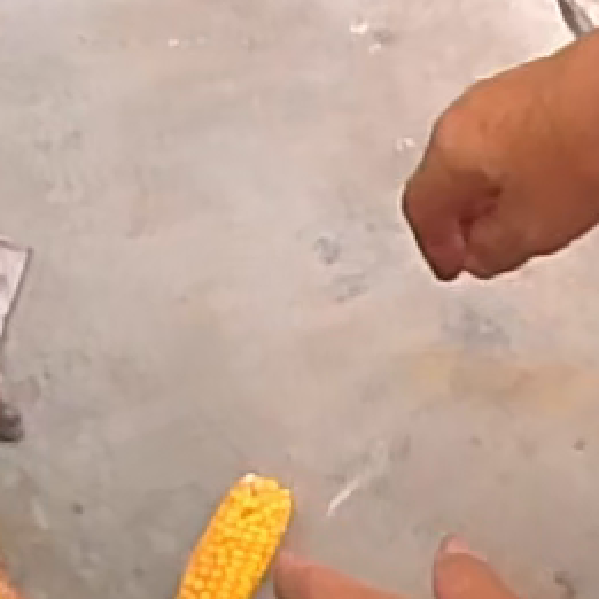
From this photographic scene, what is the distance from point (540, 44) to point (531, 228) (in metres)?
0.459

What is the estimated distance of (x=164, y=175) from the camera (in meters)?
0.836

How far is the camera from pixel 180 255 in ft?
2.705

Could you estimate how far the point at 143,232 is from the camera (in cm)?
82.7

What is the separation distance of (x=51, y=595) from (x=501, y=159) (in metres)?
0.455

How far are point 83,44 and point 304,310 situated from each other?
0.766ft

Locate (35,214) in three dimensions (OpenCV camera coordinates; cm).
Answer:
(-16.8, -5.4, 82.3)

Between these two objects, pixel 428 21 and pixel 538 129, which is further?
pixel 428 21

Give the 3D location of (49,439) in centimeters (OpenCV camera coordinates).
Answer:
(-15.2, 8.5, 78.8)

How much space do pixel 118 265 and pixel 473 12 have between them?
0.288 m

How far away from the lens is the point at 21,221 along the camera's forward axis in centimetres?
82.0

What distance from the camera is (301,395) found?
31.46 inches

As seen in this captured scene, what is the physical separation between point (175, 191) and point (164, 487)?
0.189 m

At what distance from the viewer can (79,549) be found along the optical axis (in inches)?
30.27

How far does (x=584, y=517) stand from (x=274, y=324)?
0.715 ft

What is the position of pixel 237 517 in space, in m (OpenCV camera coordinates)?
(-0.036, 0.124, 0.746)

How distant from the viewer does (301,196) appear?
83.4 cm

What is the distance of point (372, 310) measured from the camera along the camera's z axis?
32.02 inches

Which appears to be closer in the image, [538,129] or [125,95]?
[538,129]

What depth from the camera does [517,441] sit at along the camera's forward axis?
796mm
